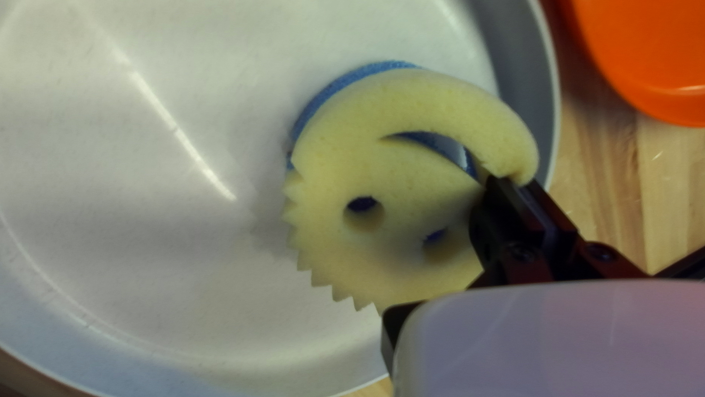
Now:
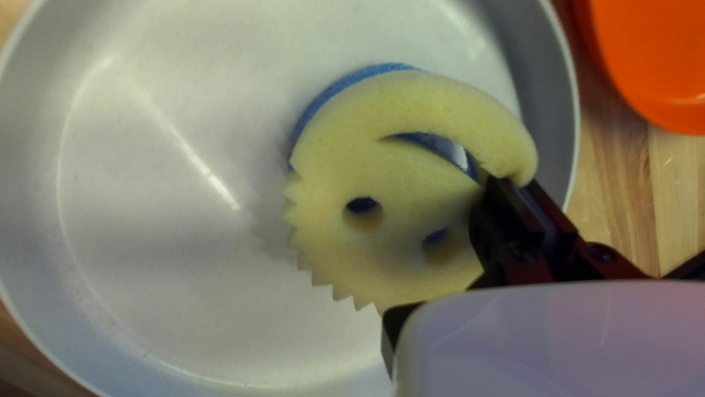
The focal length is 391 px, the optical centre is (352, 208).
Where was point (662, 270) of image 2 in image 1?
[650, 269]
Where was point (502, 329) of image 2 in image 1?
on the gripper
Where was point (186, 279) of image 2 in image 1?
[143, 254]
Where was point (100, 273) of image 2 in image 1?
[51, 242]
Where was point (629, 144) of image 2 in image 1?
[616, 135]
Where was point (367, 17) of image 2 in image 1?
out of view
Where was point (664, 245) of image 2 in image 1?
[652, 243]
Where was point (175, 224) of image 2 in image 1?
[131, 194]
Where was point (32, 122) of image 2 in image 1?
out of view
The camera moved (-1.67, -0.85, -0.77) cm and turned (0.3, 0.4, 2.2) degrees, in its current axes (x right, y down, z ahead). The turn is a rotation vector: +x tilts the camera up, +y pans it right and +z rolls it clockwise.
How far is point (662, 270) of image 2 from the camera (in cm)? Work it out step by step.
Same point in image 1: (650, 269)
Lens distortion: small
Without the rotation = (650, 269) rotated by (-0.3, -0.4, -2.2) degrees = (648, 259)
Disparity in x = 648 - 662 = -14 px
Pixels from centre = 648 - 352 = 296 px
Depth = (focal length × move right - pixels from centre × move ahead) / disparity = (391 × (-1.67) - 296 × (-0.77)) / (-14) = (-652.97 - (-227.92)) / (-14) = -425.05 / (-14) = 30.4 cm
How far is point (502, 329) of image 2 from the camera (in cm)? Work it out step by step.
Same point in image 1: it moves with the camera, so can't triangulate
Depth by eye ≈ 7.1 cm
